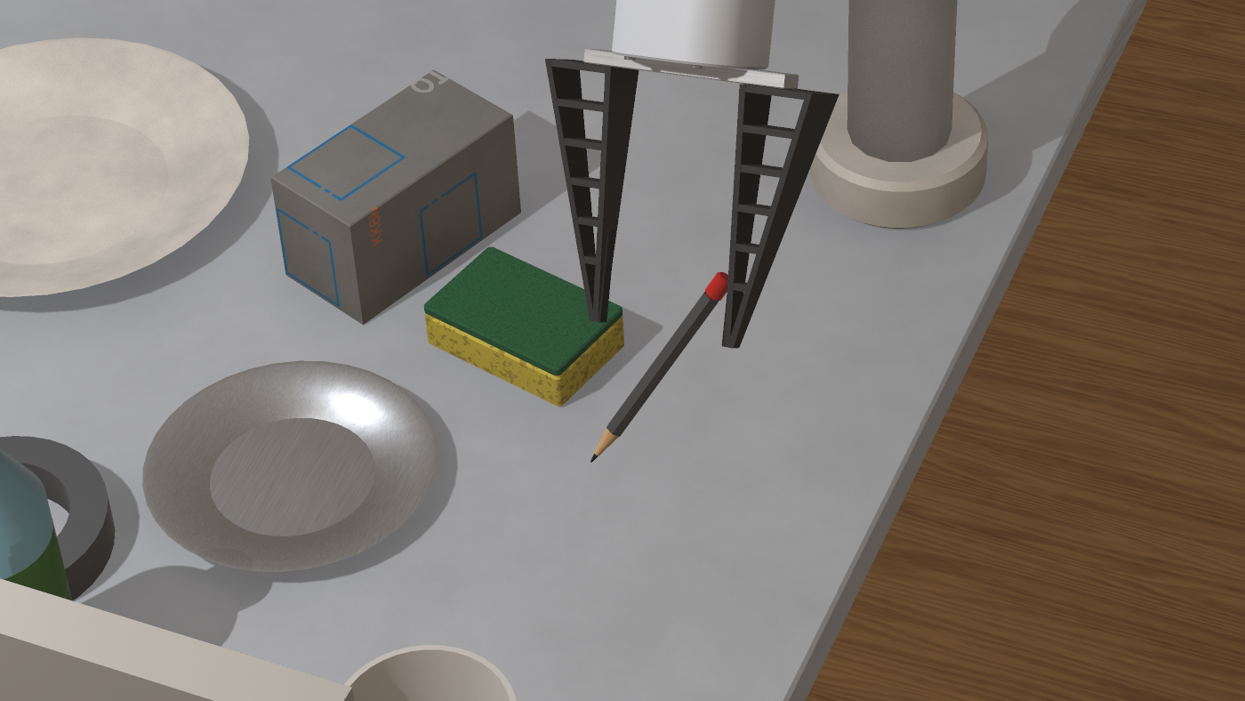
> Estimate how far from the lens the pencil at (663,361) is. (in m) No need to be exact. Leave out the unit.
1.3
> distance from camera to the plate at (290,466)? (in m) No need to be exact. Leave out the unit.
1.6
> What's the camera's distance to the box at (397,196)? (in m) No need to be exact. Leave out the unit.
1.7
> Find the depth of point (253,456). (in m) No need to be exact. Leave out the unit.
1.6
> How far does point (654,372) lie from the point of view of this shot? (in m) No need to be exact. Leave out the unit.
1.3
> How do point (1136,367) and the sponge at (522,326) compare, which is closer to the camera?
sponge at (522,326)
